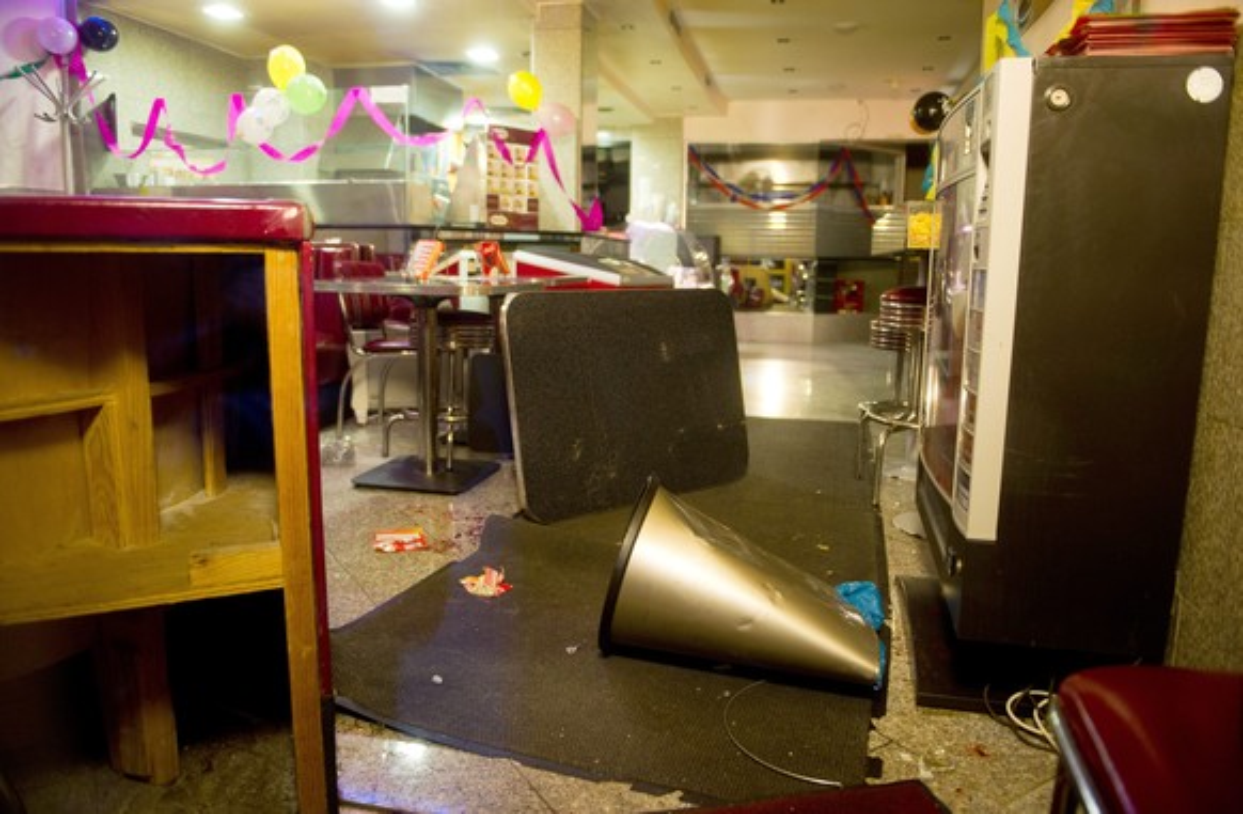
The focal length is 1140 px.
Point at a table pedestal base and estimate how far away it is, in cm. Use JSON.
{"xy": [423, 479], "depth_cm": 339.7}
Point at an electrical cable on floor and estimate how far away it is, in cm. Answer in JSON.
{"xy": [757, 757], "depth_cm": 188.7}
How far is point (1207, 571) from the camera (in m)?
1.85
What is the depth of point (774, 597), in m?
2.10
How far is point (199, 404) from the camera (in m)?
1.85
